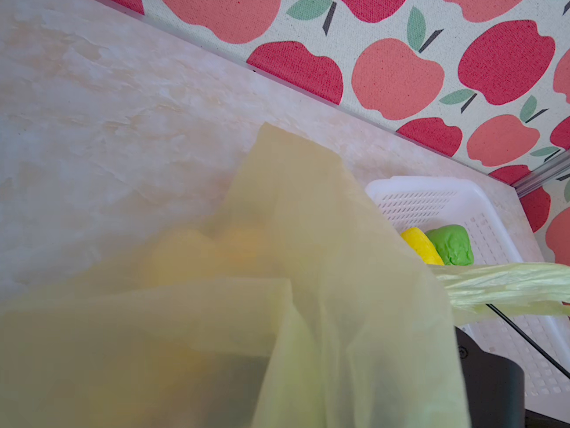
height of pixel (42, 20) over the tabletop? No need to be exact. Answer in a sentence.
Pixel (42, 20) is 0 inches above the tabletop.

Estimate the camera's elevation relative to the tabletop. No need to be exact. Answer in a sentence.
The camera is 12 inches above the tabletop.

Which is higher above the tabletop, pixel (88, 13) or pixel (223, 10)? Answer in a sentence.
The one that's higher is pixel (223, 10).

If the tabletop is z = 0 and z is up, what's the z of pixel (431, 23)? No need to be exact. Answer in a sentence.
Measured up from the tabletop, pixel (431, 23) is at 7 inches.

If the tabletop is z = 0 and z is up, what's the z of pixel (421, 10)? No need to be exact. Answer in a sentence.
Pixel (421, 10) is 7 inches above the tabletop.

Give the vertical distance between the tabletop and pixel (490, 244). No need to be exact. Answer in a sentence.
Relative to the tabletop, the height of pixel (490, 244) is 3 inches.

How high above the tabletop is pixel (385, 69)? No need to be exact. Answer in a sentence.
Measured up from the tabletop, pixel (385, 69) is at 3 inches.

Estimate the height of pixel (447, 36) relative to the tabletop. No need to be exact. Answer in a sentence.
Relative to the tabletop, the height of pixel (447, 36) is 7 inches.

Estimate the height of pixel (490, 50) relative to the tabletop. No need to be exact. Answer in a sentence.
Pixel (490, 50) is 7 inches above the tabletop.

